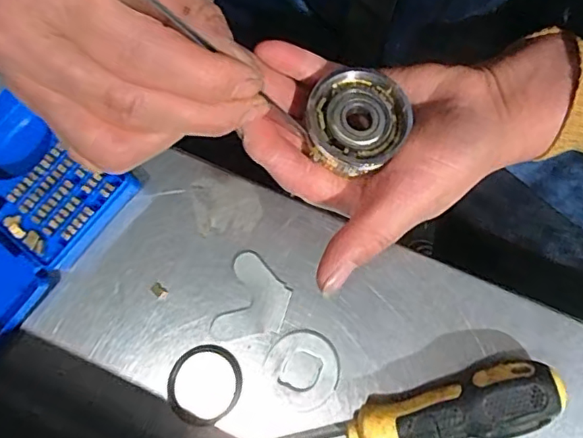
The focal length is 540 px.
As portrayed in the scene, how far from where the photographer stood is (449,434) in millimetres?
284

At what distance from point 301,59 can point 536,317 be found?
0.656 feet

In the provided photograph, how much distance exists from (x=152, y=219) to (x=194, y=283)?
4.8cm

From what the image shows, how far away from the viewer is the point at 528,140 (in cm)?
24.5

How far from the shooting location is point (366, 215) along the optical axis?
229 mm

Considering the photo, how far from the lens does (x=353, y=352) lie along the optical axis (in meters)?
0.32

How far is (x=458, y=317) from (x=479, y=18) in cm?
17.9

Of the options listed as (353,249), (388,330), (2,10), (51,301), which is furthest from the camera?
(51,301)

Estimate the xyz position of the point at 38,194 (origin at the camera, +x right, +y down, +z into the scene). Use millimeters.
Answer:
(-145, -17, 340)

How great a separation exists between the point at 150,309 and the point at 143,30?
0.678ft

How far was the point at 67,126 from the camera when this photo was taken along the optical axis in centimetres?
19.3

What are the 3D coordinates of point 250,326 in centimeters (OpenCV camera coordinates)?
(-2.1, 6.0, 32.9)

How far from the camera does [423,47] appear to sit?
0.36 meters

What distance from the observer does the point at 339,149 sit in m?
0.24

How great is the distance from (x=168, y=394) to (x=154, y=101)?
0.656ft

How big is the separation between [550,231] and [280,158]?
0.31m

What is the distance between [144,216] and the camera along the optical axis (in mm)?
351

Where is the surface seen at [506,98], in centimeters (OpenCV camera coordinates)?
(10.4, -5.8, 24.4)

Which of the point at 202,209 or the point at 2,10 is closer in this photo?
the point at 2,10

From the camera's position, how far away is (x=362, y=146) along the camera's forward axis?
9.63 inches

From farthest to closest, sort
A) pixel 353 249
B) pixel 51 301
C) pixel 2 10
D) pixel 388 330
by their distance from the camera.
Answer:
pixel 51 301
pixel 388 330
pixel 353 249
pixel 2 10

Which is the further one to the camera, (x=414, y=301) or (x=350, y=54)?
(x=350, y=54)

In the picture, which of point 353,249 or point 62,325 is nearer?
point 353,249
